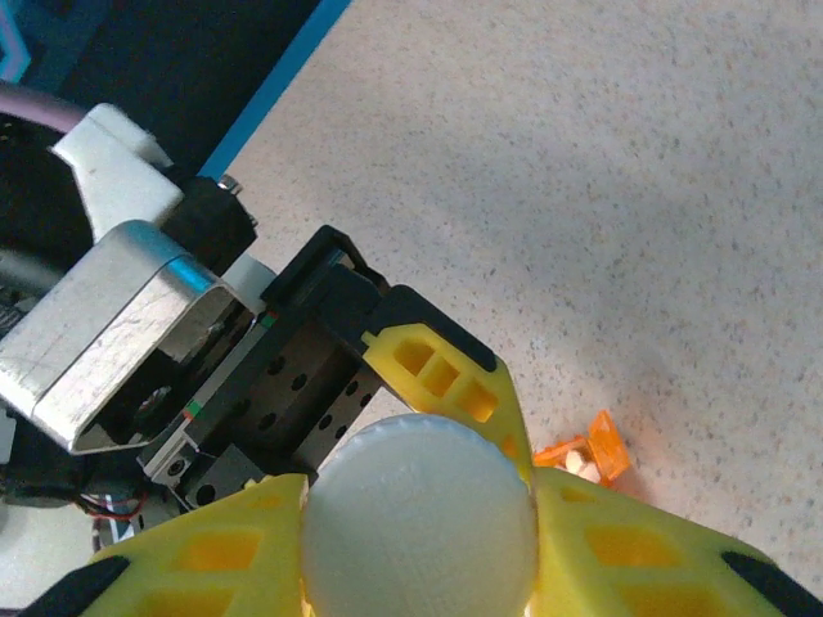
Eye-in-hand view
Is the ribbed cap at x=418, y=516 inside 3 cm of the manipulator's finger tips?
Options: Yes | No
Yes
